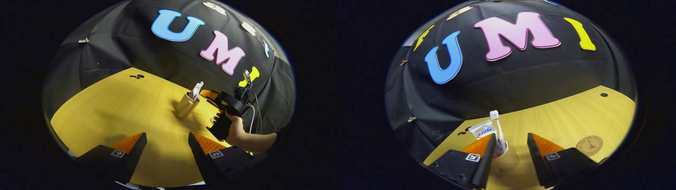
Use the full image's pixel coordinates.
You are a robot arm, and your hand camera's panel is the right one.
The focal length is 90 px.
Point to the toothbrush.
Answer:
(498,127)

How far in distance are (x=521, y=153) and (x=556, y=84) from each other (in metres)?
0.390

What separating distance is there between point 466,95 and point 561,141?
1.628 feet

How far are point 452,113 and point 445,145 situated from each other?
28.3 centimetres

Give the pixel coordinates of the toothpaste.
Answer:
[483,131]

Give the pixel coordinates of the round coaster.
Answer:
[589, 145]

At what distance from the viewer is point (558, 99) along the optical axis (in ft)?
1.429

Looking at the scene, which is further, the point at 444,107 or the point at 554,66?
the point at 444,107

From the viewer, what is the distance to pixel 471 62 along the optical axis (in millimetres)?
341

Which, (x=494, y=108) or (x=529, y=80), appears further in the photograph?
(x=494, y=108)

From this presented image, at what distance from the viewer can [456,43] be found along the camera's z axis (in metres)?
0.283

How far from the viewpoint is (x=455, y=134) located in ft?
1.389

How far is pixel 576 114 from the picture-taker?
25.7cm

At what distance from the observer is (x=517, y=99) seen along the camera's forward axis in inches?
17.83

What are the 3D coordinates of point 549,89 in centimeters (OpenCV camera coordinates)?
(22.4, -4.4, 41.0)

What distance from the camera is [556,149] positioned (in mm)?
72

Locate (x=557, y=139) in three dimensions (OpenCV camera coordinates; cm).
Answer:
(15.4, 14.9, 20.1)

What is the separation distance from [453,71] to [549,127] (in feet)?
1.726

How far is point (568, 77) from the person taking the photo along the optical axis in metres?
0.358

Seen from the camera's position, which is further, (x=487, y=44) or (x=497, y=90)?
(x=497, y=90)
